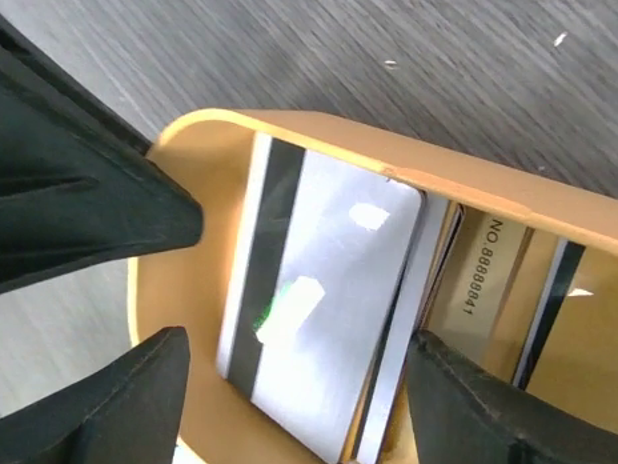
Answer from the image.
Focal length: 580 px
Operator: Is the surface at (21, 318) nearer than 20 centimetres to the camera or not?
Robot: No.
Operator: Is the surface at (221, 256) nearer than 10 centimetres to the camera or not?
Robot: No.
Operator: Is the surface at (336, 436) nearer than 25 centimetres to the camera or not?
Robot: Yes.
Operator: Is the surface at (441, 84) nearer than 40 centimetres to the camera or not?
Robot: Yes.
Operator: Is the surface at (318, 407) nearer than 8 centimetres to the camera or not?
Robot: No.
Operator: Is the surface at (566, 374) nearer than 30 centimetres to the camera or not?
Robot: Yes.
